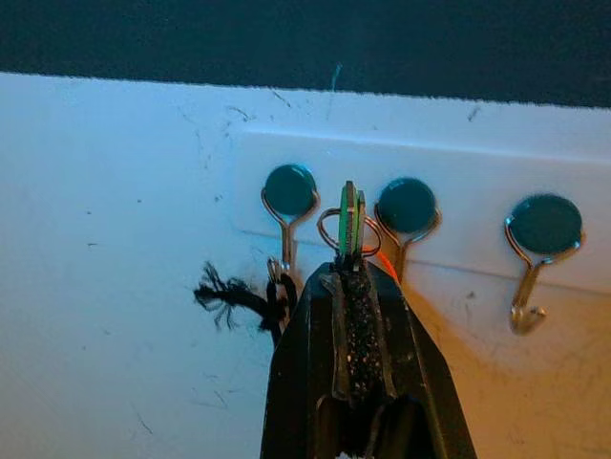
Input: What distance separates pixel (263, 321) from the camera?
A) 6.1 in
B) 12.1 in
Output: A)
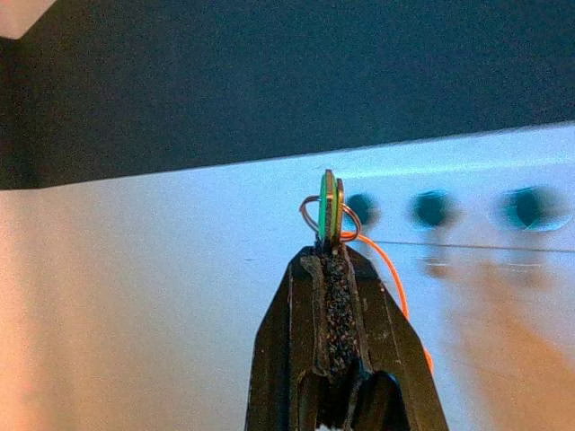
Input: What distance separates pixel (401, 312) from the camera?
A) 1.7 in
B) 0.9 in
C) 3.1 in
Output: C)
